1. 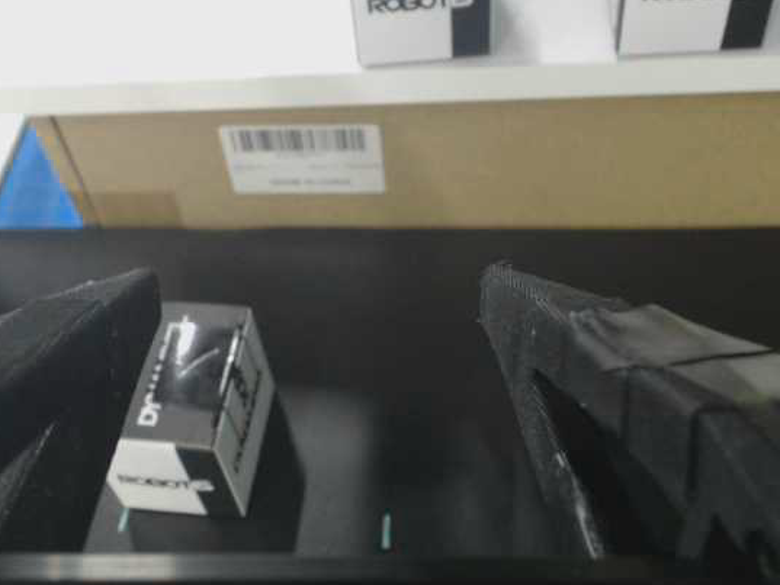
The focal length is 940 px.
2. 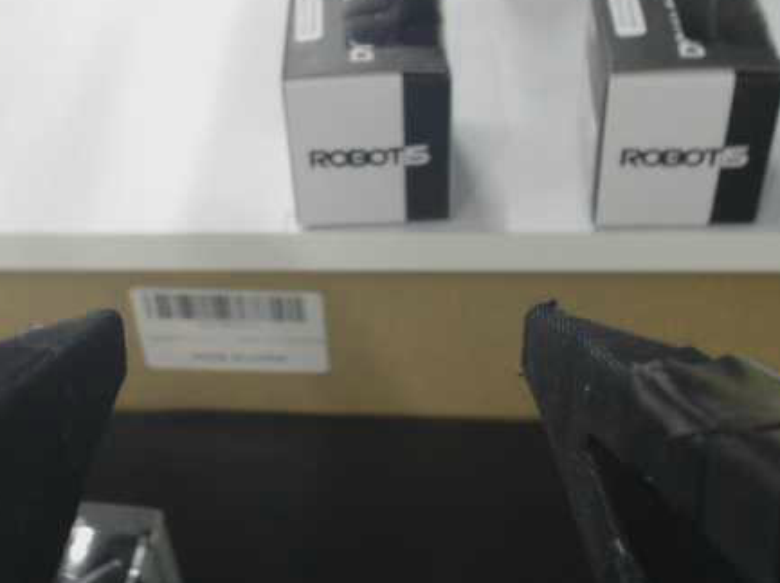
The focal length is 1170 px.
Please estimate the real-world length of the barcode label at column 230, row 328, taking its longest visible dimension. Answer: Looks like 71 mm.
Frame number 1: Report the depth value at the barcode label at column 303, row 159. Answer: The camera is 411 mm from the barcode label at column 303, row 159.
